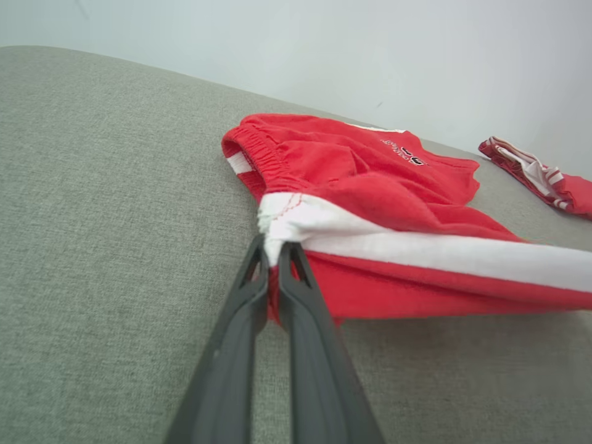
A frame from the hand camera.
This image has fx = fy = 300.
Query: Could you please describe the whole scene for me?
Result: A dark two-fingered gripper reaches in from the bottom of the view and holds part of a red garment with white stripes over a grey surface. Another piece of red and white fabric lies at the right edge. A plain, pale background is visible behind the surface.
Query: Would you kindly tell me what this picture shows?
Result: The picture shows a dark gripper holding a red and white garment above a grey surface, with more red and white fabric off to the right.
Query: camera to the garment at pixel 367,204 distance pls
[inches]
Result: approx. 4.9 inches
Query: Can you tell if the spot at 383,369 is closer to the camera than the spot at 282,64?
Result: yes
Query: How far off is the spot at 497,48 from whoever took this picture? [inches]
Result: approx. 22.2 inches
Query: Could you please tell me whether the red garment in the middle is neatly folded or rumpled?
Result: It is rumpled rather than neatly folded.
Query: Estimate how far from the lens the spot at 557,342 is. [inches]
Result: approx. 8.8 inches
